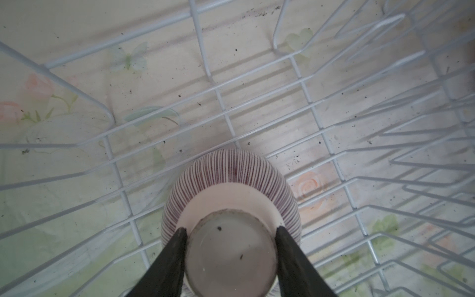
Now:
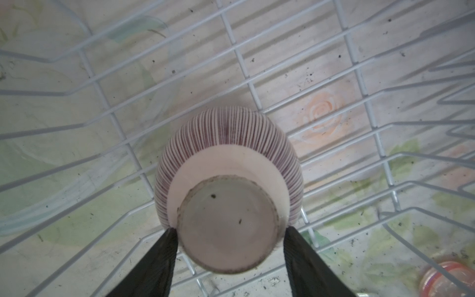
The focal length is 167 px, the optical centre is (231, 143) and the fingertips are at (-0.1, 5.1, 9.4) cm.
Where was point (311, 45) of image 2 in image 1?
[296, 134]
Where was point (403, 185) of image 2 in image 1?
[388, 264]
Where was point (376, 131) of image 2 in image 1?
[356, 212]
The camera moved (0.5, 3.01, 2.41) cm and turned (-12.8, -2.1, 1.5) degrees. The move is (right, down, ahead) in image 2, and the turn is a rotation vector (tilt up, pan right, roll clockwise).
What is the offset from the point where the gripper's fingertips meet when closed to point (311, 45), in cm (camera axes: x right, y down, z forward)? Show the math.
In image 1: (296, 134)
Lens distortion: small, but non-square pixels can throw off triangulation
Estimated depth ~ 15.0 cm
Right of the camera ~ 7.2 cm
Down from the camera ~ -8.2 cm
Offset = (right, down, depth) - fingertips = (7.2, -8.2, 15.0) - (-0.1, 5.1, 9.4) = (7.3, -13.3, 5.6) cm
If I closed now, would that point be between the fingertips? no
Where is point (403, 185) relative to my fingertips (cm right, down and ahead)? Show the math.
In image 1: (388, 264)
Lens distortion: small, but non-square pixels can throw off triangulation
Estimated depth ~ 15.2 cm
Right of the camera = (x - centre x) * depth / focal length = (403 - 231) * 15.2 / 167 = 15.7 cm
Down from the camera = (y - centre y) * depth / focal length = (185 - 143) * 15.2 / 167 = 3.8 cm
Offset = (right, down, depth) - fingertips = (15.7, 3.8, 15.2) - (-0.1, 5.1, 9.4) = (15.8, -1.3, 5.8) cm
If I closed now, would that point be between the fingertips? no
